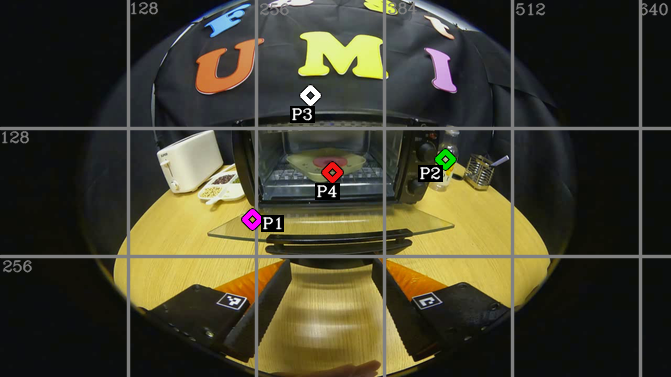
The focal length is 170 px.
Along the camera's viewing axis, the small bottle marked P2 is 30.7 centimetres out.
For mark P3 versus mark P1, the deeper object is mark P3.
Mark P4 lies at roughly 29.9 centimetres from the camera.
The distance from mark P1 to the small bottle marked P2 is 42.8 centimetres.
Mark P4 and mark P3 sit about 38.4 centimetres from each other.
